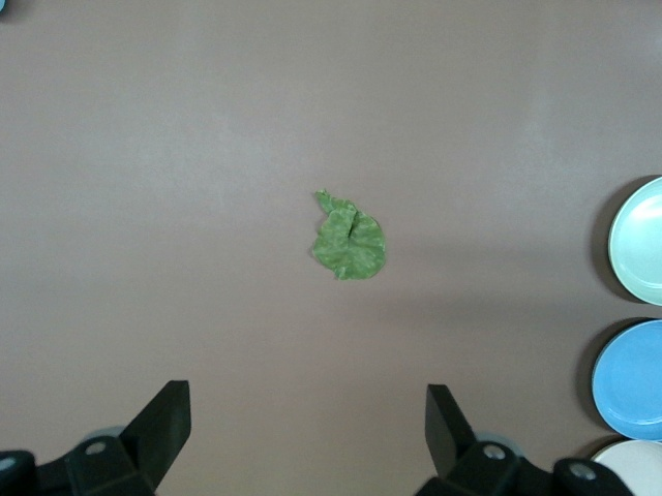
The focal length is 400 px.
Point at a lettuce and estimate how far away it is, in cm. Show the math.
Location: (349, 238)
Edge pixels: (349, 200), (349, 279)
Span in pixels = 279 - 200 = 79 px
Actual span ≈ 11.9 cm
Distance = focal length × actual span / span in pixels = 400 × 11.9 / 79 = 60.3 cm
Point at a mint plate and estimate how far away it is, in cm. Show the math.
Location: (639, 241)
Edge pixels: (634, 192), (634, 296)
Span in pixels = 296 - 192 = 104 px
Actual span ≈ 15.5 cm
Distance = focal length × actual span / span in pixels = 400 × 15.5 / 104 = 59.6 cm
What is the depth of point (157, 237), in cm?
61.2
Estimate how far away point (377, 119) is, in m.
0.587
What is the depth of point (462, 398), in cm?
64.1
